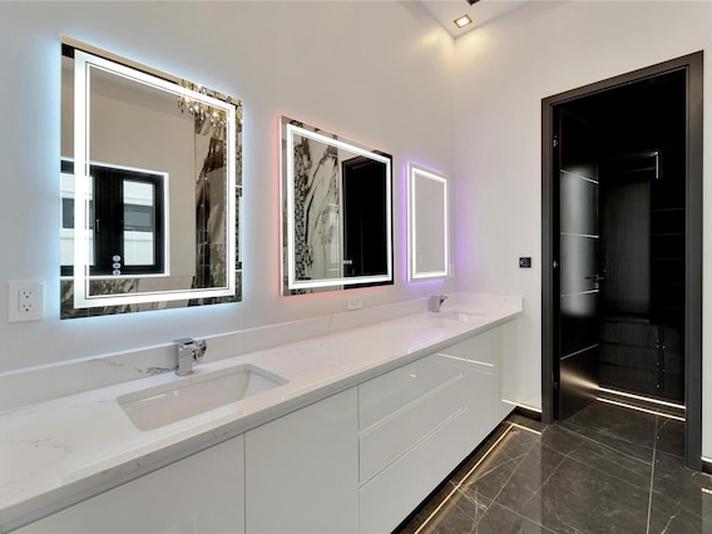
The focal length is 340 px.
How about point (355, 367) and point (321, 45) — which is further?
point (321, 45)

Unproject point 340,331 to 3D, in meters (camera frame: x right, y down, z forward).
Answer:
(-0.09, 0.38, 2.02)

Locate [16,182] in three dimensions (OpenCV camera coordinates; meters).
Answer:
(-1.03, -0.26, 1.08)

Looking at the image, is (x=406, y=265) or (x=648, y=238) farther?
(x=648, y=238)

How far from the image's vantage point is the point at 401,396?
1548 mm

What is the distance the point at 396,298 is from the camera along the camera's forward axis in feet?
8.19

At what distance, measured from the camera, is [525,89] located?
2.71 metres

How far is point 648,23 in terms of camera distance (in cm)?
217

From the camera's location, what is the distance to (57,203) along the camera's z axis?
1153 mm

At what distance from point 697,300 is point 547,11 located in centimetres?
233

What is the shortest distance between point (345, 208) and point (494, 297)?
5.20 ft

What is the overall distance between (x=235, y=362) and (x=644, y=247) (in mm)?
3853

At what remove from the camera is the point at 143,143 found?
4.43 feet

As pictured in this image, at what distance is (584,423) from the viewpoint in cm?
264

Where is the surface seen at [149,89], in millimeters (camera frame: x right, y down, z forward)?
(-796, -687, 1356)

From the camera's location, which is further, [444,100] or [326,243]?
[444,100]

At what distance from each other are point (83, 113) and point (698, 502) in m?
3.32

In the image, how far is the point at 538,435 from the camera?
2.45m

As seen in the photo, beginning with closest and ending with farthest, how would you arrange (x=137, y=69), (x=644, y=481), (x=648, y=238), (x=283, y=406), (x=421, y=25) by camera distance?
(x=283, y=406) < (x=137, y=69) < (x=644, y=481) < (x=421, y=25) < (x=648, y=238)

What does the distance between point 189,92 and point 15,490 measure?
1393 millimetres

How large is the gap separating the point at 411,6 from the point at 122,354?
2.98 metres

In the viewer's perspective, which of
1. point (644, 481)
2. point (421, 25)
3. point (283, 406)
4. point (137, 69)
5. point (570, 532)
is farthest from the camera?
point (421, 25)

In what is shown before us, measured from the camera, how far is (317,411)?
1.19m
